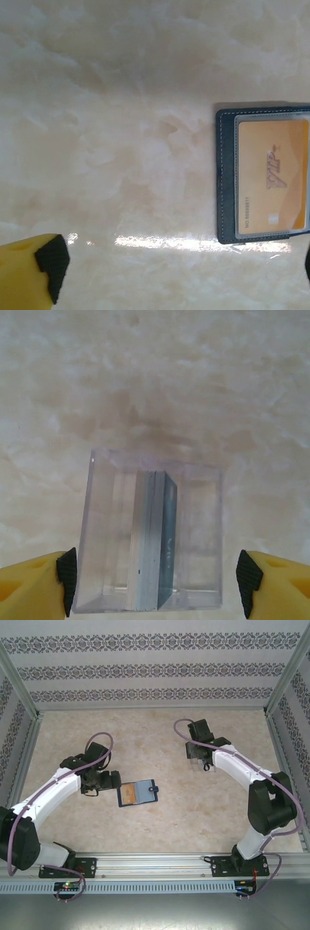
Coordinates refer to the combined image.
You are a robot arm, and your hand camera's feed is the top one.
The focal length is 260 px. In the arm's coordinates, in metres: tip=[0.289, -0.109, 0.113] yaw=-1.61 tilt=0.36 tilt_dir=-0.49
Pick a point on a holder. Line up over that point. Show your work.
Holder: pixel (226, 178)
Where the gripper would land: (163, 182)
Error right in the picture: about 0.046 m
Error up in the picture: about 0.003 m
Picture right, in the arm's axes = (cos(yaw), sin(yaw)) = (cos(-1.61), sin(-1.61)) = (-0.039, -0.999)
Picture up, in the arm's axes = (-sin(yaw), cos(yaw)) = (0.999, -0.039)
Move = error right * picture right + error up * picture up = 0.046 * (-0.039, -0.999) + 0.003 * (0.999, -0.039) = (0.001, -0.046) m
Goal = tip + move = (0.289, -0.109) + (0.001, -0.046) = (0.290, -0.155) m
Distance to move = sqrt(0.001^2 + (-0.046)^2) = 0.046 m
Lined up before moving (within 0.02 m)? 0.046 >= 0.02, so no
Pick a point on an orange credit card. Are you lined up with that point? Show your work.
Orange credit card: pixel (272, 175)
Where the gripper would land: (163, 182)
Error right in the picture: about 0.082 m
Error up in the picture: about 0.005 m
Picture right, in the arm's axes = (cos(yaw), sin(yaw)) = (cos(-1.61), sin(-1.61)) = (-0.039, -0.999)
Picture up, in the arm's axes = (-sin(yaw), cos(yaw)) = (0.999, -0.039)
Move = error right * picture right + error up * picture up = 0.082 * (-0.039, -0.999) + 0.005 * (0.999, -0.039) = (0.002, -0.082) m
Goal = tip + move = (0.289, -0.109) + (0.002, -0.082) = (0.291, -0.191) m
Distance to move = sqrt(0.002^2 + (-0.082)^2) = 0.082 m
Lined up (within 0.02 m)? 0.082 >= 0.02, so no
